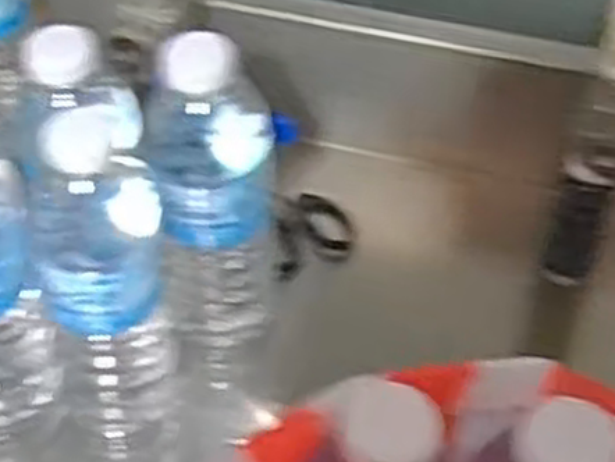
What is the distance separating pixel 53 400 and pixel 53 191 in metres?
0.160

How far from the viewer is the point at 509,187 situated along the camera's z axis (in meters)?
0.735

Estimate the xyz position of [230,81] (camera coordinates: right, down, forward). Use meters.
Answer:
(-0.036, -0.070, 0.516)

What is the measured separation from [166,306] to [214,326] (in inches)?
1.85

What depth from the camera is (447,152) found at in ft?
2.415

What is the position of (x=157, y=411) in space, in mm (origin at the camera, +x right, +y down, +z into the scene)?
(-82, 99, 607)

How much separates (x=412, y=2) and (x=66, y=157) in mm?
369

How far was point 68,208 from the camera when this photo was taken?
0.482 meters

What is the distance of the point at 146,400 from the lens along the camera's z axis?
596 millimetres

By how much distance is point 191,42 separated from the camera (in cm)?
50.0

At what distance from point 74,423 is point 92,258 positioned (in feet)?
0.454

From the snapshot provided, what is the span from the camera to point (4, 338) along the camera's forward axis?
0.549 m

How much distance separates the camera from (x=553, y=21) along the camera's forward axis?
0.755 metres

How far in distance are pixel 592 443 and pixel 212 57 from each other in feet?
0.800

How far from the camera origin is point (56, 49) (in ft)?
1.641

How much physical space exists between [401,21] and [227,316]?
0.228 meters

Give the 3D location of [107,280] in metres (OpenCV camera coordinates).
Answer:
(-0.091, 0.023, 0.504)

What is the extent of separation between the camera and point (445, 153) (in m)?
0.737

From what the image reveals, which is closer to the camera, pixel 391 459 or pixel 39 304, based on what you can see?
pixel 391 459
